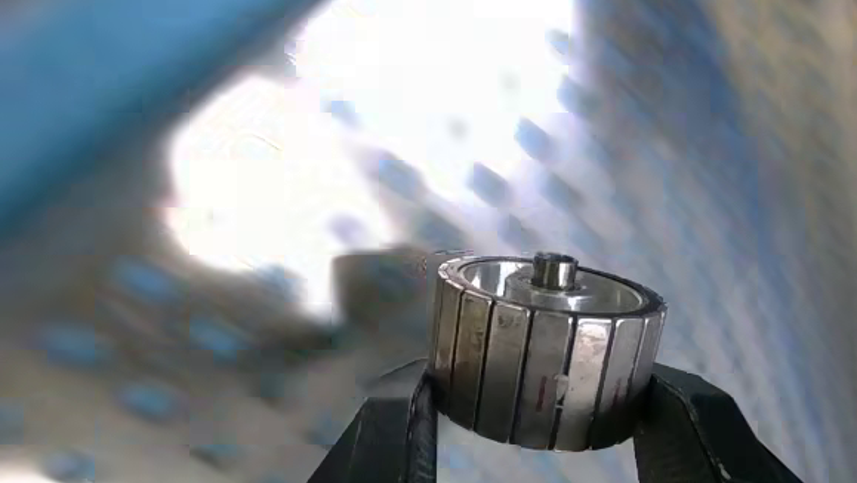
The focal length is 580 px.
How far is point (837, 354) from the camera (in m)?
0.23
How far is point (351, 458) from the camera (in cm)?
7.0
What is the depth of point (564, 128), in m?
0.13
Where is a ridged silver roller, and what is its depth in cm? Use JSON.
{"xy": [543, 344], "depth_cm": 7.8}
